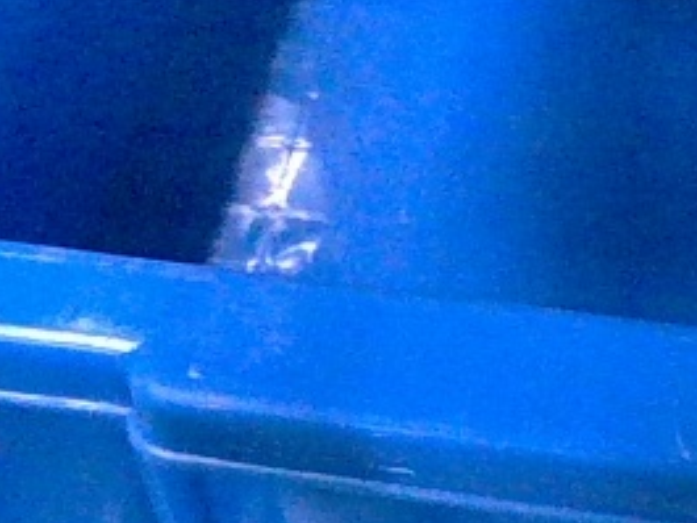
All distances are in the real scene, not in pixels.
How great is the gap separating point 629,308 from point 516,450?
0.250 metres

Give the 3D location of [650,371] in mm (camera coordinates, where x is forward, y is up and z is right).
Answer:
(128, -14, 37)

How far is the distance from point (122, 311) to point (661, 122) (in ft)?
1.068

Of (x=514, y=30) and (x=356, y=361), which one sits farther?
(x=514, y=30)

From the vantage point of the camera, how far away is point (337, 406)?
12.6cm

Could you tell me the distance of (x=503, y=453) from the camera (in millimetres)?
123

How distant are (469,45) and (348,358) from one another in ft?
1.104

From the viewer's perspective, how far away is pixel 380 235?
38.2cm

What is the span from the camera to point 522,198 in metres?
0.394

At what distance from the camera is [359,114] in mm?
421

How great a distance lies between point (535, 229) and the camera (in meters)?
0.383

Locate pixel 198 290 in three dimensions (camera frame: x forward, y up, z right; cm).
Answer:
(13.9, -0.4, -1.9)

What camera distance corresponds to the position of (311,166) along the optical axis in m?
0.403

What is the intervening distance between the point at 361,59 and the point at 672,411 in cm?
33.5

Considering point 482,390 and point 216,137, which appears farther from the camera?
point 216,137

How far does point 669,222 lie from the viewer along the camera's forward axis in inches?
15.17

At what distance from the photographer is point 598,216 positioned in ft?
1.271

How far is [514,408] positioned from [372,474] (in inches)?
0.77

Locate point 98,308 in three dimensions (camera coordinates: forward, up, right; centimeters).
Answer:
(13.8, -0.6, -3.2)
